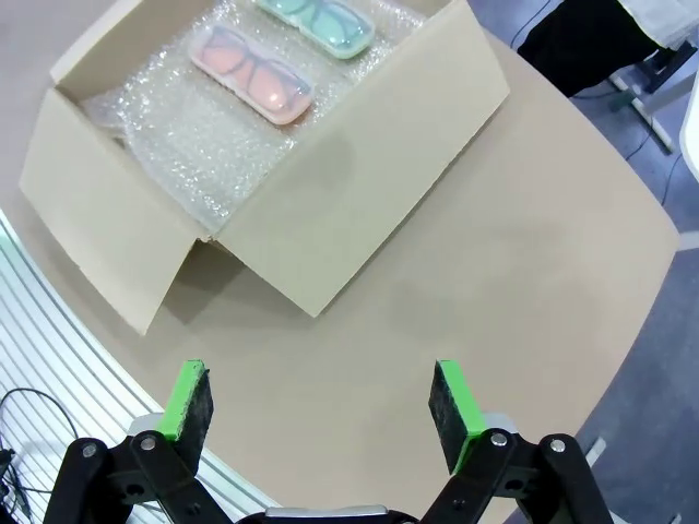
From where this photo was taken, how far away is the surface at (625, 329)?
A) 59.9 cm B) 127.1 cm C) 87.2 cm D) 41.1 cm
D
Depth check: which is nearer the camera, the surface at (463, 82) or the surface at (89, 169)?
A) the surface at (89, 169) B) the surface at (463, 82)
A
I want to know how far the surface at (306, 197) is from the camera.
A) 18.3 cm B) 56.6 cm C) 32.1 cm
C
